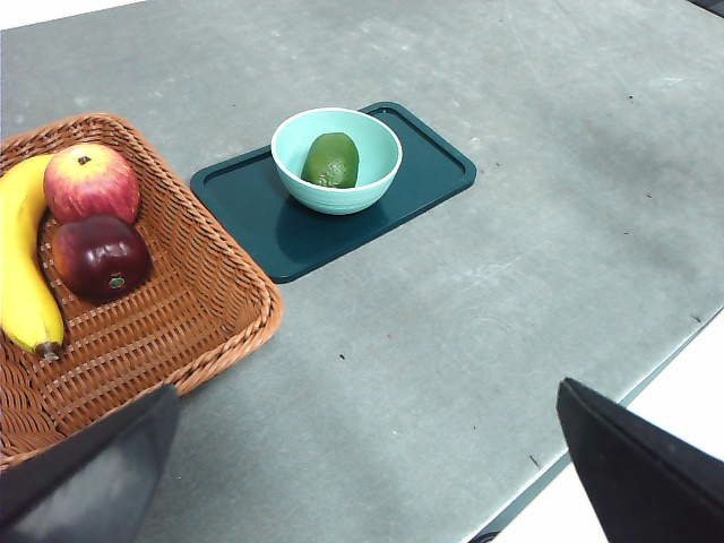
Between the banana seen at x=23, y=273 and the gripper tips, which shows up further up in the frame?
The banana seen at x=23, y=273.
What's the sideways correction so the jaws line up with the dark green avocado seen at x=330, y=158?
Left by 3.8cm.
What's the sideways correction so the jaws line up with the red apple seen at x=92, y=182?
Left by 21.4cm.
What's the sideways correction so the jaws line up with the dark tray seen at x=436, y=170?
Right by 6.8cm.
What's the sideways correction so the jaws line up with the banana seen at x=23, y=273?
Left by 24.9cm.
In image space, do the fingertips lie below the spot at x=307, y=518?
No.
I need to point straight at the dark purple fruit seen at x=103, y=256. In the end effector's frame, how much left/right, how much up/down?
Left by 19.2cm and down by 4.7cm.
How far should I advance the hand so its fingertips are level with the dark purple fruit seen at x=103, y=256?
Approximately 24.4cm.
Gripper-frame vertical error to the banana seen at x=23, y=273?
Down by 5.9cm.
